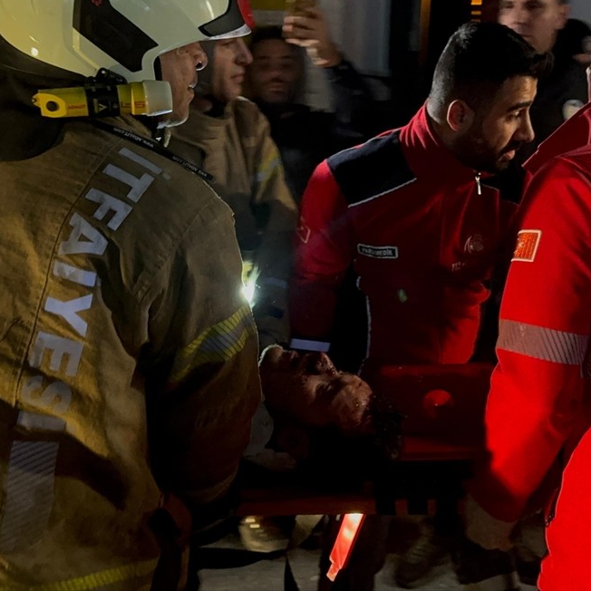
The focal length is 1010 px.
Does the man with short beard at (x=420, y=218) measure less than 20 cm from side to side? Nope
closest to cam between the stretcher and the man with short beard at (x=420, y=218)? The stretcher
